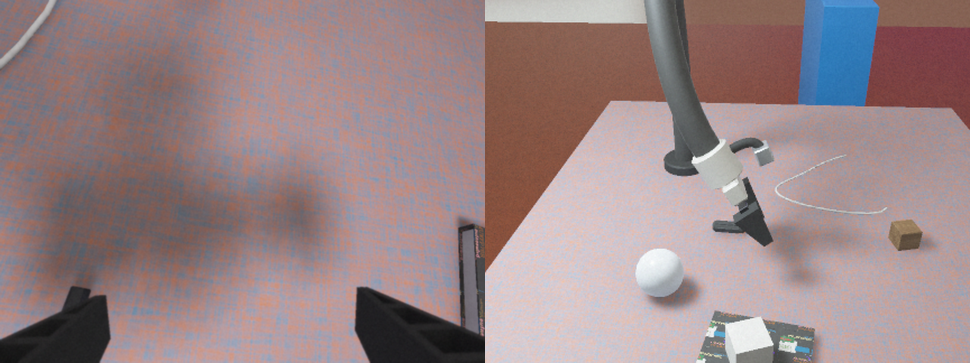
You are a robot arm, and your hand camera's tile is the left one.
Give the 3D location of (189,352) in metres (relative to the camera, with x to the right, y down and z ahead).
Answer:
(-0.024, 0.078, 0.138)

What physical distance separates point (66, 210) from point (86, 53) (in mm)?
99

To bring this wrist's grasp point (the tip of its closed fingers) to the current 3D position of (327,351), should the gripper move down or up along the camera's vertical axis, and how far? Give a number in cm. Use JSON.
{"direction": "down", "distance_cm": 4.1}

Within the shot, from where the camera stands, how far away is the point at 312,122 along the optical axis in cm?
20.3

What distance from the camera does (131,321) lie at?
0.137 m

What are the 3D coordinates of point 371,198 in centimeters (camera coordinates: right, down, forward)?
(8.1, 1.1, 19.0)

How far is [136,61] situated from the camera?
0.625ft

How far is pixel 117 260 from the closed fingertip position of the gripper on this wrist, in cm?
7.2

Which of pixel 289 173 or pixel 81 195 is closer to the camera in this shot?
pixel 81 195

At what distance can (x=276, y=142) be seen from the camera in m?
0.191

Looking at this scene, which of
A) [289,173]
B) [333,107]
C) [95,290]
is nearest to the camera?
[95,290]

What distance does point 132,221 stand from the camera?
15.4cm

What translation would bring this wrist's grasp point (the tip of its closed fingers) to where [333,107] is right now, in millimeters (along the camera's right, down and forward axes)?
(67, -96, 112)

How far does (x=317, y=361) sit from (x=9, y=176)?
175 mm

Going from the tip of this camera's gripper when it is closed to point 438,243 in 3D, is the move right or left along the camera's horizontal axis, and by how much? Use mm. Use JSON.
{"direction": "right", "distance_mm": 125}

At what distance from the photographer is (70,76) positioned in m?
0.176

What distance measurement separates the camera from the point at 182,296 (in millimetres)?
146

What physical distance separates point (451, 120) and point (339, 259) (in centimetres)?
15.3

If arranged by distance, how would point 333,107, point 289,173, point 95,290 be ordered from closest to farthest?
point 95,290, point 289,173, point 333,107

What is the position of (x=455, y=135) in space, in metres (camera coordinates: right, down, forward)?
(0.160, -0.034, 0.228)

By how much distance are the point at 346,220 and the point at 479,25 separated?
26.6cm

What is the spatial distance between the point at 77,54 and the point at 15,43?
0.109ft

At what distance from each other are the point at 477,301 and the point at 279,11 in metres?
0.234

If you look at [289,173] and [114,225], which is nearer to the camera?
[114,225]

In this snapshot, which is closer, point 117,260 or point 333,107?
point 117,260

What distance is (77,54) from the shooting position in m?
0.183

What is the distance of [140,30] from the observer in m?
0.200
